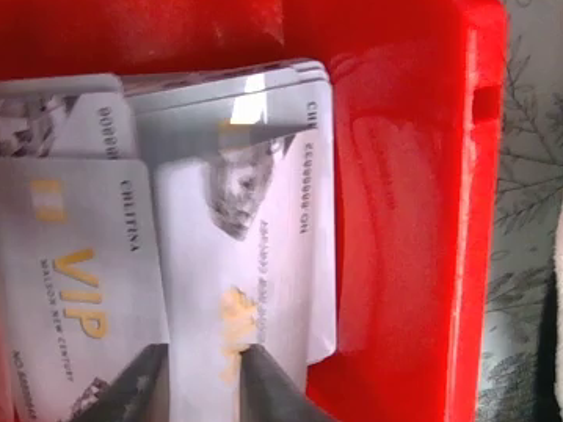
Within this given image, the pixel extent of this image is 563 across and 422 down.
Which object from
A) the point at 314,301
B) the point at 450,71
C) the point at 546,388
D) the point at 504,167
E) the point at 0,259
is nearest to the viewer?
the point at 450,71

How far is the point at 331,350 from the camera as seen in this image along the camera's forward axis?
0.21m

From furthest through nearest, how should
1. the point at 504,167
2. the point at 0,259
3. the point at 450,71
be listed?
the point at 504,167, the point at 0,259, the point at 450,71

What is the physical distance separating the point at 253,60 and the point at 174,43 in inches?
0.93

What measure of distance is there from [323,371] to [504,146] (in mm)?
100

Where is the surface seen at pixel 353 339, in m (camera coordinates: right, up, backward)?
(0.021, -0.039, -0.204)

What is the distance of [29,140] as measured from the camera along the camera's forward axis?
156 millimetres

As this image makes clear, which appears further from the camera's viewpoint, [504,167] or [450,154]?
[504,167]

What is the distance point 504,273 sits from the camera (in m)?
0.27

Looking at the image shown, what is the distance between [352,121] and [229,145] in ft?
0.10

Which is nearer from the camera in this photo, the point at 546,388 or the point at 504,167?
the point at 504,167

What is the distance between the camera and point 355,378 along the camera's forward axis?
20.7 centimetres

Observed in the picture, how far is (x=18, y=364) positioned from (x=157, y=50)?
0.09 metres

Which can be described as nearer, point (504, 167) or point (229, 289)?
point (229, 289)

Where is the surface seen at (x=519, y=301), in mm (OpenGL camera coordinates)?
(92, -36, -274)

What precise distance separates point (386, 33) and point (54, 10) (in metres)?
0.08

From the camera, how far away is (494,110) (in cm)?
14.1

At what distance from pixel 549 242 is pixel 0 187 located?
202mm

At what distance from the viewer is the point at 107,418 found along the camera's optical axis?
3.77 inches

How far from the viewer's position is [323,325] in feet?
0.69

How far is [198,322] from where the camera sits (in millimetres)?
181

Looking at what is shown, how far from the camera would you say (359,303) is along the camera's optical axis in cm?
19.6

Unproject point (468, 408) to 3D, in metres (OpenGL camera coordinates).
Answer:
(0.045, -0.049, -0.168)
